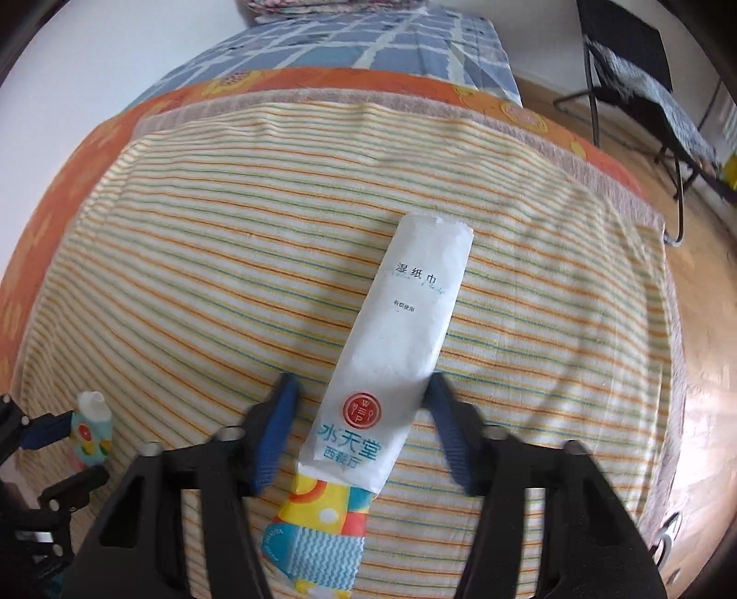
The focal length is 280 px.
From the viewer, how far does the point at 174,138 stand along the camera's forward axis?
8.11 inches

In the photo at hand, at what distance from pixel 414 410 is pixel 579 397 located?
94 millimetres

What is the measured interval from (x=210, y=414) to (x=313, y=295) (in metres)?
0.08

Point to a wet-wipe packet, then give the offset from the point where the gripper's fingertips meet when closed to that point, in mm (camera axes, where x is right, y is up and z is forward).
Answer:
(406, 350), offset (17, 18, -13)

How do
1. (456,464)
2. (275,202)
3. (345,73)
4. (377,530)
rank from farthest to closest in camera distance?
(345,73) > (275,202) > (377,530) > (456,464)

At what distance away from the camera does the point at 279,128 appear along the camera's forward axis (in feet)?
0.62

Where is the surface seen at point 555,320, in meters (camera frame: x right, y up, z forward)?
(0.104, -0.008, 0.128)

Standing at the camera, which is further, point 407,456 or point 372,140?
point 372,140

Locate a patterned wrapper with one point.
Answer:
(318, 539)

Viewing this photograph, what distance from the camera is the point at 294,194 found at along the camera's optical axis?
0.533 ft

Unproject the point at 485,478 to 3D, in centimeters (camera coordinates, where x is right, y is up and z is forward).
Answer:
(3.3, -4.7, 6.2)

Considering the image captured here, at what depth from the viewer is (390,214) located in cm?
15.3

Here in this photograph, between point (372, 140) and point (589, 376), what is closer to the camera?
point (589, 376)

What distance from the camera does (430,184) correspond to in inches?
6.35

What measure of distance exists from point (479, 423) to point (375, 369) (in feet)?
0.16

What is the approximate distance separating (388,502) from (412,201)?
0.16m

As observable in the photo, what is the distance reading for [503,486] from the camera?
2.08 inches

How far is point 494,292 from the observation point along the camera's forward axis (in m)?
0.14

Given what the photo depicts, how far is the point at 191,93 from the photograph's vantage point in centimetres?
29.4
